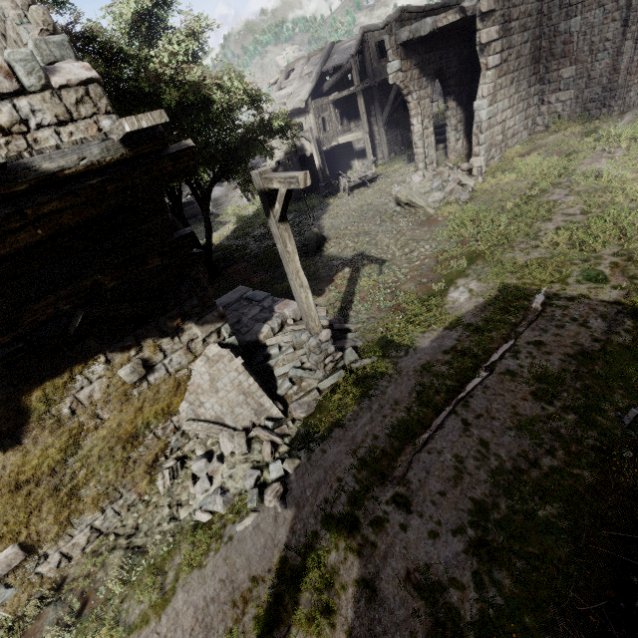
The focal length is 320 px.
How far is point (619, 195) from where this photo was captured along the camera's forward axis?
358 inches

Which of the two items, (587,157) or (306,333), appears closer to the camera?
(306,333)

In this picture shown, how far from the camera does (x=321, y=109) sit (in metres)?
22.6

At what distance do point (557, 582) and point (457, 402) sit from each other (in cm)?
276

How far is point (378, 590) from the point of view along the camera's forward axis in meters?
4.25

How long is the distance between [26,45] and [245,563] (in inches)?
353

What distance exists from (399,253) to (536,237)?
4074 millimetres

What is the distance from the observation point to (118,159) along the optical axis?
12.2 ft

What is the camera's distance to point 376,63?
2216 centimetres

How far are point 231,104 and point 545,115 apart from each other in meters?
14.6

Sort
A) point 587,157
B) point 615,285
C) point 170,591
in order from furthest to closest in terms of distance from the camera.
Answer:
point 587,157 > point 615,285 > point 170,591

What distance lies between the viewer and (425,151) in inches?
623

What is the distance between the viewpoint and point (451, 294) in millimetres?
8578

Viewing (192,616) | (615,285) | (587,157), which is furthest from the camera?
(587,157)

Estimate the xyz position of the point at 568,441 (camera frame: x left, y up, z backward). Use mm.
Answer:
(-3773, -1845, -4820)

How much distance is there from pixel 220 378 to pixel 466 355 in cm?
535

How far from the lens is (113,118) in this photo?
203 inches

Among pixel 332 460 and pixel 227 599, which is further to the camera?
pixel 332 460

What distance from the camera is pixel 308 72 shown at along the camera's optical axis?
75.4 feet

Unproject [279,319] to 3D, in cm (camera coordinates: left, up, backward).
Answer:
(111, -1, -895)

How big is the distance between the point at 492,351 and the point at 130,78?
1252cm

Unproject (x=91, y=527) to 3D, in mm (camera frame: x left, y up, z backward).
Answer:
(4491, -4117, -6289)

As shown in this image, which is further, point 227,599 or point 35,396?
point 35,396
